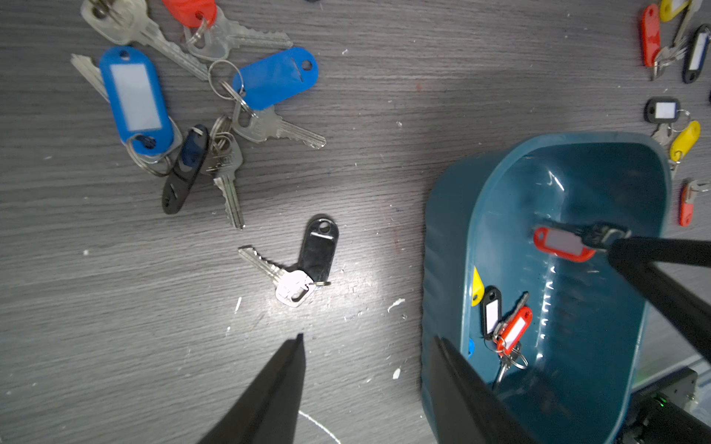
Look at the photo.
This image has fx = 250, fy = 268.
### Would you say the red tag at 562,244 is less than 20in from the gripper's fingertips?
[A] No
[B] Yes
[B] Yes

